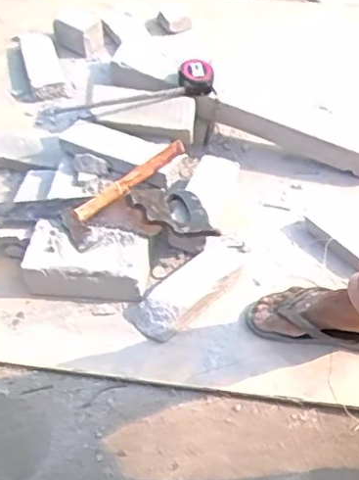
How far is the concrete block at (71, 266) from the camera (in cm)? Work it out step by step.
Edge pixels: (23, 254), (150, 272)
Actual size across the line of sight ≈ 22.6 cm
Apparent size = √((150 - 23)² + (272 - 254)²) = 128 px
Focal length ≈ 630 px
Depth = focal length × actual size / apparent size = 630 × 22.6 / 128 = 111.2 cm
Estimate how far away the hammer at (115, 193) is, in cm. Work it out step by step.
Edge pixels: (71, 237), (179, 140)
Actual size across the line of sight ≈ 26.1 cm
Apparent size = √((179 - 71)² + (237 - 140)²) = 145 px
Depth = focal length × actual size / apparent size = 630 × 26.1 / 145 = 113.4 cm
